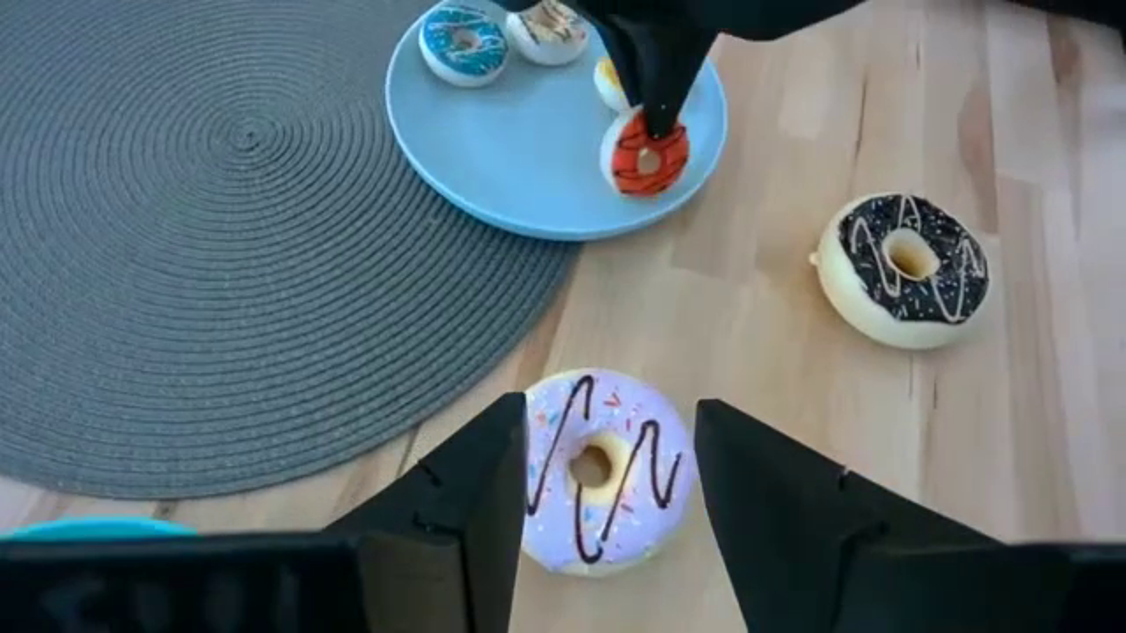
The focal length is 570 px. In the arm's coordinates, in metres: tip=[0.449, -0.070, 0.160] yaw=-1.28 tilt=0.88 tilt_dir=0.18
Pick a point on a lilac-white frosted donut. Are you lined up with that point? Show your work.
Lilac-white frosted donut: pixel (599, 466)
Where the gripper would land if lowered vertically: (556, 532)
Offset right in the picture ≈ 0.019 m
Offset up in the picture ≈ 0.029 m
Picture right, in the arm's axes = (cos(yaw), sin(yaw)) = (cos(-1.28), sin(-1.28)) = (0.287, -0.958)
Picture up, in the arm's axes = (-sin(yaw), cos(yaw)) = (0.958, 0.287)
Move = offset right × picture right + offset up × picture up = 0.019 × (0.287, -0.958) + 0.029 × (0.958, 0.287) = (0.033, -0.010) m
Goal = tip + move = (0.449, -0.070) + (0.033, -0.010) = (0.482, -0.080) m
Length of the move = √(0.033² + (-0.010)²) = 0.034 m
Lined up (within 0.02 m)? 0.034 ≥ 0.02, so no
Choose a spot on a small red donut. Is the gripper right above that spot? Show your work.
Small red donut: pixel (643, 157)
Where the gripper would land if lowered vertically: (556, 532)
Offset right in the picture ≈ 0.041 m
Offset up in the picture ≈ 0.180 m
Picture right, in the arm's axes = (cos(yaw), sin(yaw)) = (cos(-1.28), sin(-1.28)) = (0.287, -0.958)
Picture up, in the arm's axes = (-sin(yaw), cos(yaw)) = (0.958, 0.287)
Move = offset right × picture right + offset up × picture up = 0.041 × (0.287, -0.958) + 0.180 × (0.958, 0.287) = (0.184, 0.012) m
Goal = tip + move = (0.449, -0.070) + (0.184, 0.012) = (0.633, -0.058) m
Length of the move = √(0.184² + 0.012²) = 0.184 m
Lined up (within 0.02 m)? 0.184 ≥ 0.02, so no
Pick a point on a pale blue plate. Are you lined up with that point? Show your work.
Pale blue plate: pixel (512, 150)
Where the gripper would land if lowered vertically: (556, 532)
Offset right in the picture ≈ -0.025 m
Offset up in the picture ≈ 0.206 m
Picture right, in the arm's axes = (cos(yaw), sin(yaw)) = (cos(-1.28), sin(-1.28)) = (0.287, -0.958)
Picture up, in the arm's axes = (-sin(yaw), cos(yaw)) = (0.958, 0.287)
Move = offset right × picture right + offset up × picture up = -0.025 × (0.287, -0.958) + 0.206 × (0.958, 0.287) = (0.190, 0.083) m
Goal = tip + move = (0.449, -0.070) + (0.190, 0.083) = (0.639, 0.013) m
Length of the move = √(0.190² + 0.083²) = 0.207 m
Lined up (within 0.02 m)? 0.207 ≥ 0.02, so no
